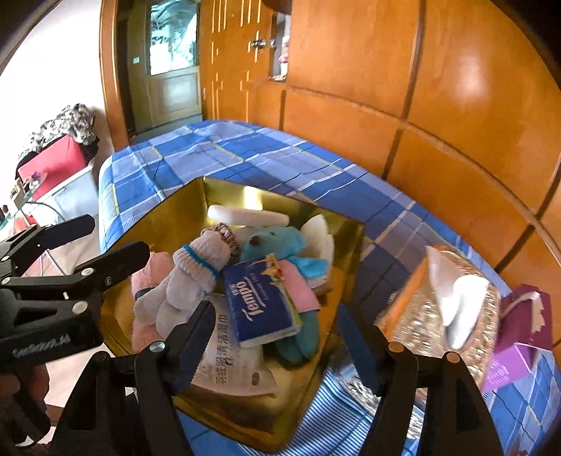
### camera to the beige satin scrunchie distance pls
I can't find the beige satin scrunchie in this picture.

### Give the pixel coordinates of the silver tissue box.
(442, 306)

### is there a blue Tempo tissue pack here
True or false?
true

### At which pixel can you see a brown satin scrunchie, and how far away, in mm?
I don't see a brown satin scrunchie.

